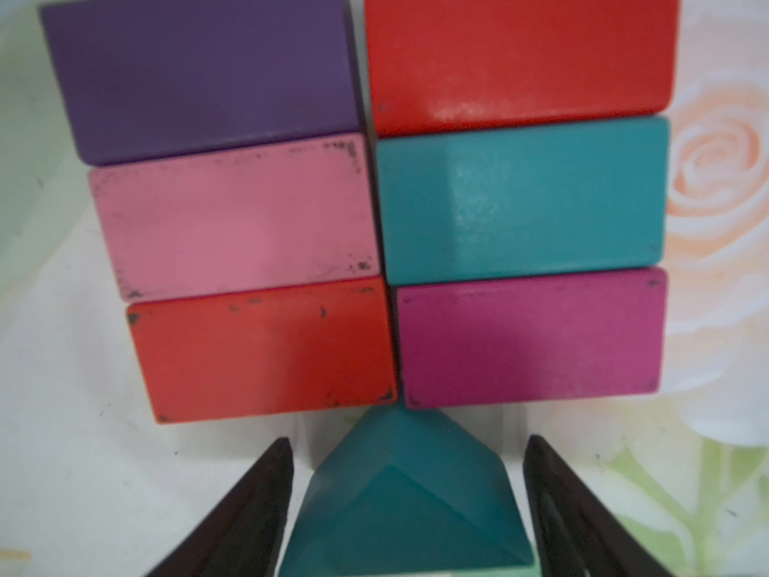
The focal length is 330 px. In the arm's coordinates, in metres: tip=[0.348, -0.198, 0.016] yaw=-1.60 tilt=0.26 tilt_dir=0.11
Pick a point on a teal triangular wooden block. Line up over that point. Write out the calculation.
Teal triangular wooden block: at (410, 501)
Spot straight below the gripper: (412, 458)
Offset right in the image ≈ 0.001 m
Offset up in the image ≈ 0.010 m, after correcting for the viewing angle (in raw pixels, the point is below the landing spot)
Image right, in the arm's axes = (cos(yaw), sin(yaw)) = (cos(-1.60), sin(-1.60)) = (-0.029, -1.000)
Image up, in the arm's axes = (-sin(yaw), cos(yaw)) = (1.000, -0.029)
Move = offset right × image right + offset up × image up = 0.001 × (-0.029, -1.000) + 0.010 × (1.000, -0.029) = (0.010, -0.001) m
Target = tip + move = (0.348, -0.198) + (0.010, -0.001) = (0.358, -0.199) m
Length of the move = √(0.010² + (-0.001)²) = 0.010 m
Lined up already (within 0.02 m)? 0.010 < 0.02, so yes
